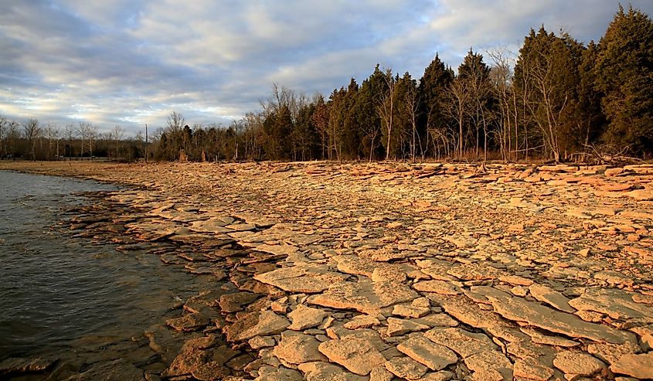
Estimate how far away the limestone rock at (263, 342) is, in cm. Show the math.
Endpoints: (247, 343), (275, 342)
Physical span ≈ 27.3 cm
Span in pixels = √((275 − 247)² + (343 − 342)²) = 28 px
Focal length ≈ 370 px
Distance from the camera = focal length × physical span ÷ span in pixels = 370 × 27.3 ÷ 28 = 360.8 cm
